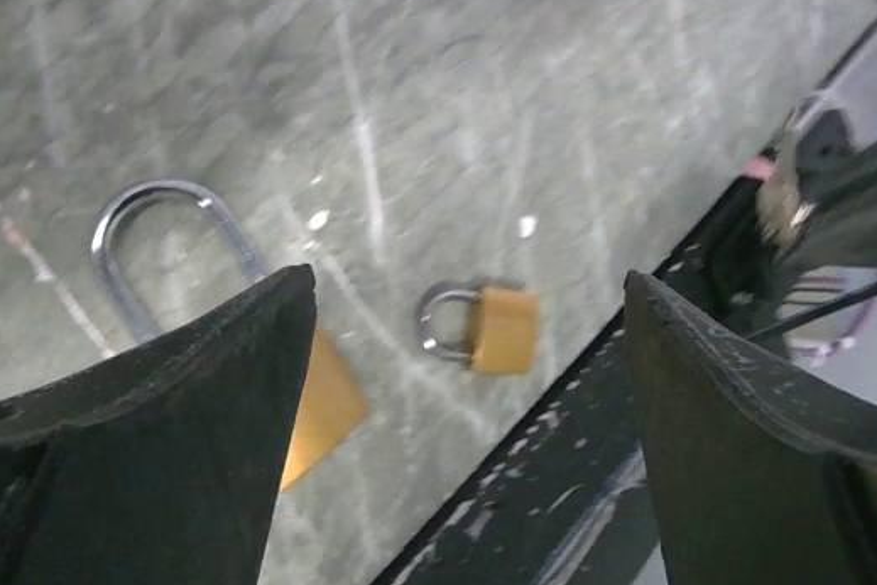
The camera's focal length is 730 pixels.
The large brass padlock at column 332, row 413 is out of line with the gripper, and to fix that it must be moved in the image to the right.
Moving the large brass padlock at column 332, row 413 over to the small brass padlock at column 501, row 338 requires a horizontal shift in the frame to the right.
